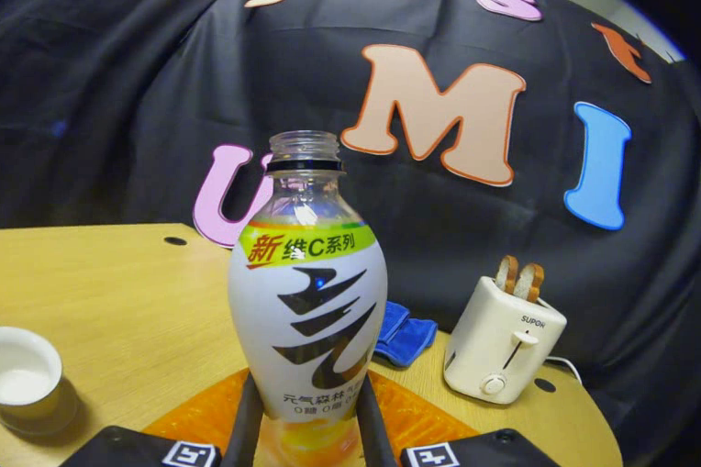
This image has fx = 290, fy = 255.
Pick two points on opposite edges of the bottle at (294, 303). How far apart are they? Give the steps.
True size ~ 5.2 cm
Edge pixels: (229, 303), (384, 303)
Apparent size = 384 - 229 = 155 px
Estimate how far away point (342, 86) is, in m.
0.608
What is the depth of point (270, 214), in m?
0.094
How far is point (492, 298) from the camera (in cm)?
32.8
